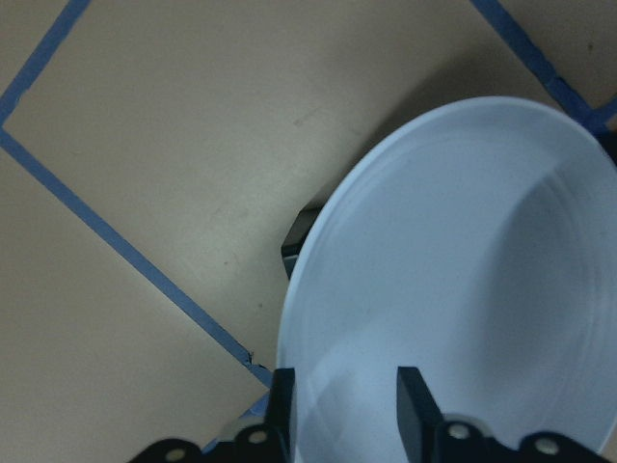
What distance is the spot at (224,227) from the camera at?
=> I'd estimate 26.3 centimetres.
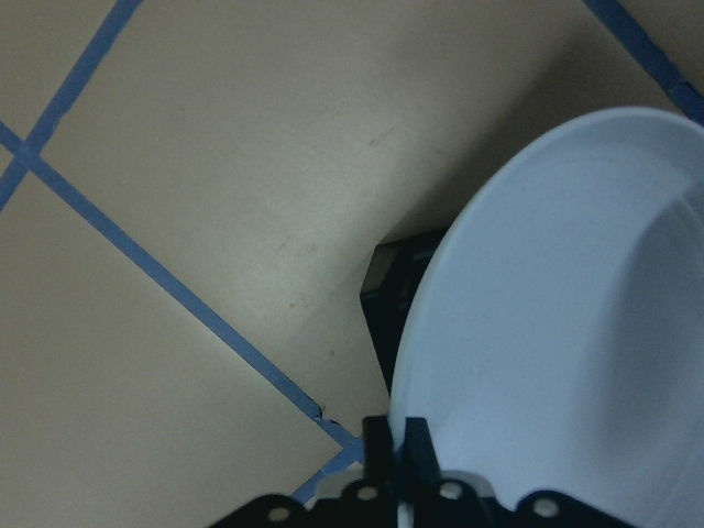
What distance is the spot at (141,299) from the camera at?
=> I'd estimate 27.8 centimetres.
